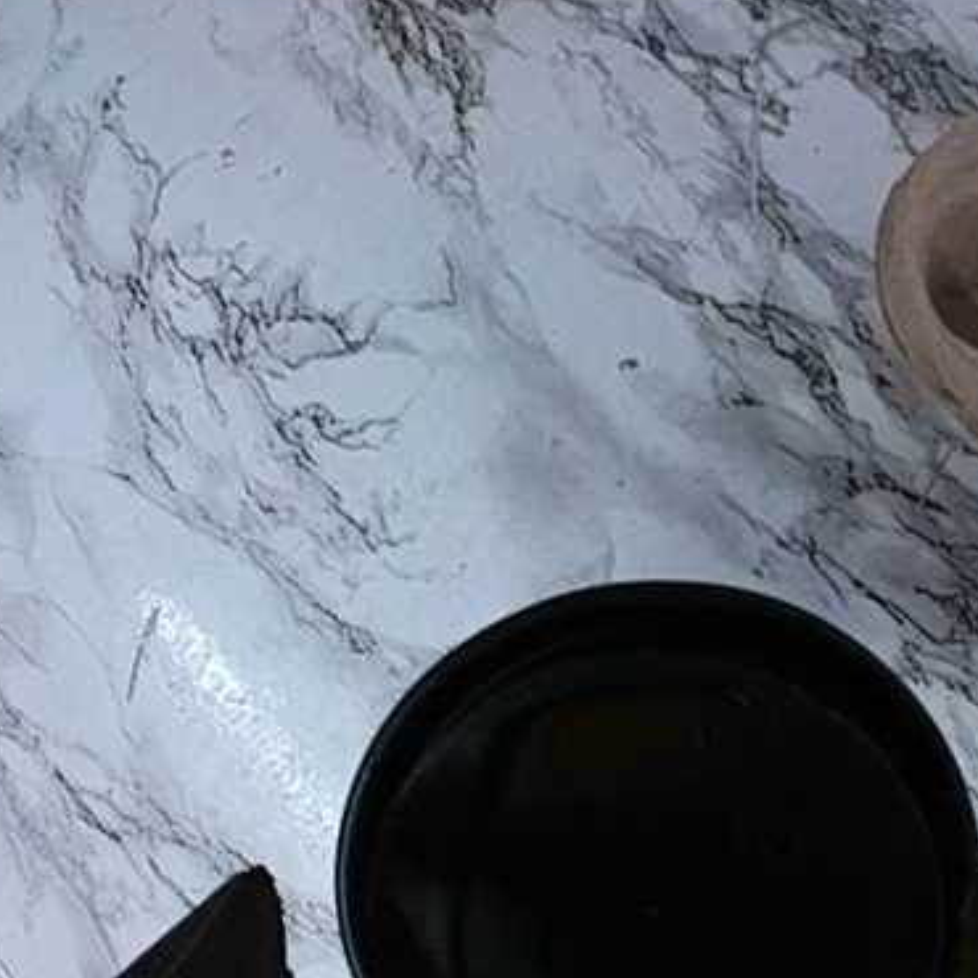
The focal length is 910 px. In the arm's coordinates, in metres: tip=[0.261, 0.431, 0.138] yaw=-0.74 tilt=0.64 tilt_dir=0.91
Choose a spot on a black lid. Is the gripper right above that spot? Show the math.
Black lid: at (656, 855)
Going straight down, the gripper lands at: (625, 927)
Error right in the picture ~ 0.003 m
Error up in the picture ~ 0.010 m
Picture right, in the arm's axes = (cos(yaw), sin(yaw)) = (cos(-0.74), sin(-0.74)) = (0.738, -0.674)
Picture up, in the arm's axes = (-sin(yaw), cos(yaw)) = (0.674, 0.738)
Move = error right * picture right + error up * picture up = 0.003 * (0.738, -0.674) + 0.010 * (0.674, 0.738) = (0.009, 0.005) m
Target = tip + move = (0.261, 0.431) + (0.009, 0.005) = (0.270, 0.436) m
Distance to move = sqrt(0.009**2 + 0.005**2) = 0.010 m
Lined up (within 0.02 m)? 0.010 < 0.02, so yes
